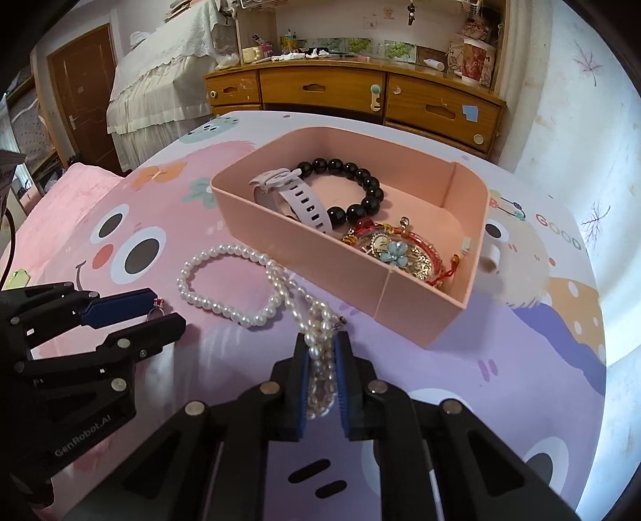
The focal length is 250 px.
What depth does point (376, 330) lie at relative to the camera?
135 millimetres

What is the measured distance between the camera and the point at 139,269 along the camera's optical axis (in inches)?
6.65

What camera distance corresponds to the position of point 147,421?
100mm

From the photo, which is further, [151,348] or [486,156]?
[486,156]

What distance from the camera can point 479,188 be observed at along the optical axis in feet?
0.472

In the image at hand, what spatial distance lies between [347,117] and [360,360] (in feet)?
2.687

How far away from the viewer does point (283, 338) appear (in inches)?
5.28

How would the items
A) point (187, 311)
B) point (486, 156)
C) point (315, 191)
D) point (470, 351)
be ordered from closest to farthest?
1. point (470, 351)
2. point (187, 311)
3. point (315, 191)
4. point (486, 156)

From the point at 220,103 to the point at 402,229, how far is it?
1141mm

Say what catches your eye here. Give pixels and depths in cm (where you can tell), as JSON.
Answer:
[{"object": "pink box", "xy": [421, 321], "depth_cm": 11.1}, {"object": "bunched pearl string", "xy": [317, 345]}]

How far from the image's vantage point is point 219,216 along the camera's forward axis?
200mm

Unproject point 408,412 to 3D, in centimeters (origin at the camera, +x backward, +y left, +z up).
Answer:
(-6.4, -2.7, -4.2)

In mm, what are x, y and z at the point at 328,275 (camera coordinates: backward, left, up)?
(-136, -4, 0)

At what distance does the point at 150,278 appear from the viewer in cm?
16.3

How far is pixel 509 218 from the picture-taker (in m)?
0.193

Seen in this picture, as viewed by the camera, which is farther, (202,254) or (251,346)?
(202,254)

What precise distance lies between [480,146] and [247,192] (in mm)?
693

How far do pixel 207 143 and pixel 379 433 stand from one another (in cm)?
40.5
